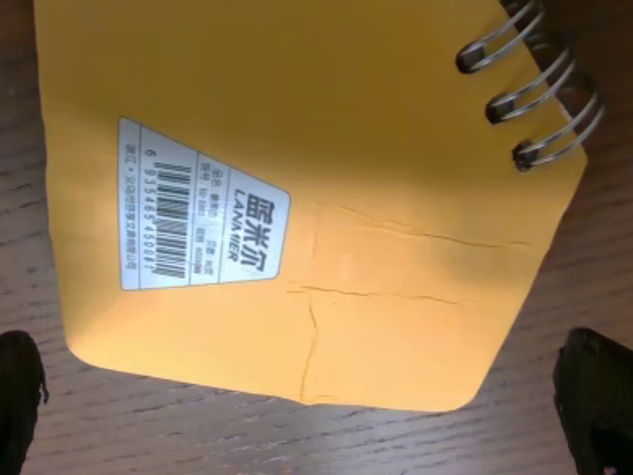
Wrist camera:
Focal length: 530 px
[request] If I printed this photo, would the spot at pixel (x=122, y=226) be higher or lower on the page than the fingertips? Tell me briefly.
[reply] The spot at pixel (x=122, y=226) is higher in the photo.
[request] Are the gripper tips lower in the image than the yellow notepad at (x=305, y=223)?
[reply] Yes.
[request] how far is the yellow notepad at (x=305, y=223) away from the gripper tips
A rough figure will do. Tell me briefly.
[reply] The yellow notepad at (x=305, y=223) lies roughly 0.03 m from the fingertips.
